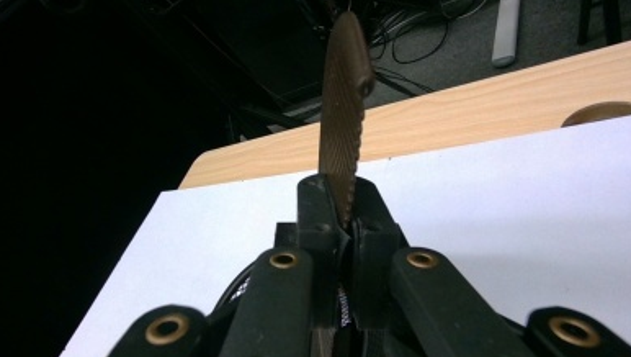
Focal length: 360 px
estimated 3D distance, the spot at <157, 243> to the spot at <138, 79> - 41.0 inches
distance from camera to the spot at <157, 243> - 18.3 inches
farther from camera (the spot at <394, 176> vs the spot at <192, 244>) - the spot at <192, 244>
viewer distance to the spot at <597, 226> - 7.7 inches
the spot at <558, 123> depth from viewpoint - 10.6 inches
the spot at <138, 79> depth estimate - 50.8 inches
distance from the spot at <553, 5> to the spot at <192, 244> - 57.4 inches
